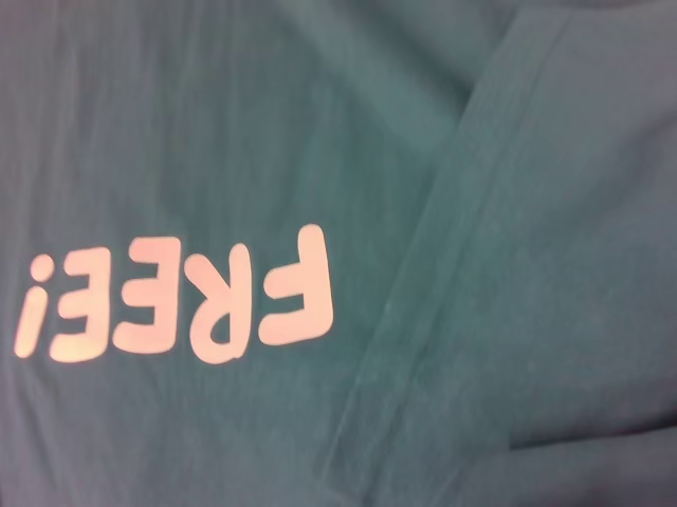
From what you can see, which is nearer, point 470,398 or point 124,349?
point 470,398

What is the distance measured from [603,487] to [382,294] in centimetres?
10.0

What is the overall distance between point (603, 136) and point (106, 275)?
0.231 meters

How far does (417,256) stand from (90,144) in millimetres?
194

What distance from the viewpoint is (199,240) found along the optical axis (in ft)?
0.968

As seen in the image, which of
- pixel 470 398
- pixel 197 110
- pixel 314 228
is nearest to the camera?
pixel 470 398

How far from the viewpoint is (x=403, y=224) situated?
0.254 metres

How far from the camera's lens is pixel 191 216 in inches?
11.81

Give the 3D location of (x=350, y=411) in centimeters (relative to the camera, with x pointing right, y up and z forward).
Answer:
(0.2, -5.9, 24.5)

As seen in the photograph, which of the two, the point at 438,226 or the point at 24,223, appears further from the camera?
the point at 24,223

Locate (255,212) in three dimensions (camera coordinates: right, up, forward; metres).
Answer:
(-0.040, 0.020, 0.285)

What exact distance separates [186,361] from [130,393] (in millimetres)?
33

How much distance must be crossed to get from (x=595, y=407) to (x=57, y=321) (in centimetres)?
25.0

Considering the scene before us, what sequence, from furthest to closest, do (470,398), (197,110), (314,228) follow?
(197,110) > (314,228) > (470,398)

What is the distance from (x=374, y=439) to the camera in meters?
0.239

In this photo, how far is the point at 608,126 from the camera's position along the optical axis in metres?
0.210

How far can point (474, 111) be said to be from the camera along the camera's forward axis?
237 millimetres

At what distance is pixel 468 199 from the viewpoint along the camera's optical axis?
0.240 m

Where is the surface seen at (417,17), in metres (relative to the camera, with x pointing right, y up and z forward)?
(0.030, 0.100, 0.270)

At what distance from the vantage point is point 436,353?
0.773ft

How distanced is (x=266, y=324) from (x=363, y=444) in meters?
0.065

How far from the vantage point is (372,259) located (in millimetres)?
256

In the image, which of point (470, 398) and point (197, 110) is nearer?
point (470, 398)
